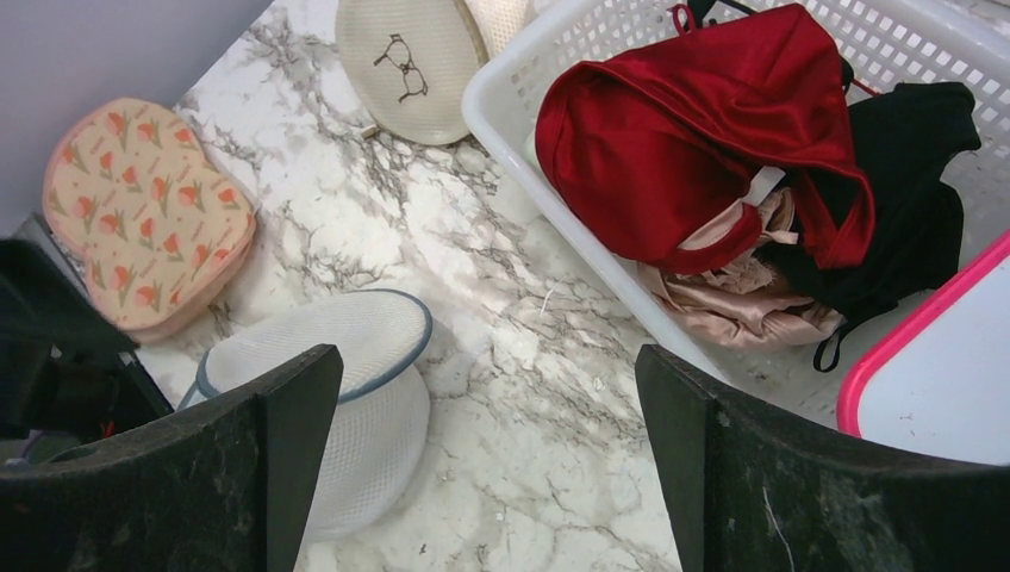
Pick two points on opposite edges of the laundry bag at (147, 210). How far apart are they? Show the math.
Actual span ≈ 17.2 cm
Opposite edges: (83, 264), (207, 161)
Apparent span = √((207 − 83)² + (264 − 161)²) = 161 px
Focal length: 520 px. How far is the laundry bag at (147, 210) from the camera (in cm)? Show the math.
Depth = focal length × actual span ÷ apparent span = 520 × 17.2 ÷ 161 = 55.6 cm
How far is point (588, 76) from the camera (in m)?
0.334
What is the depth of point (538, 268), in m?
0.438
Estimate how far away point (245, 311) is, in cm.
50.2
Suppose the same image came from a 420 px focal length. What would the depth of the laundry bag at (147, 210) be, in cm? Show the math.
Depth = focal length × actual span ÷ apparent span = 420 × 17.2 ÷ 161 = 44.9 cm
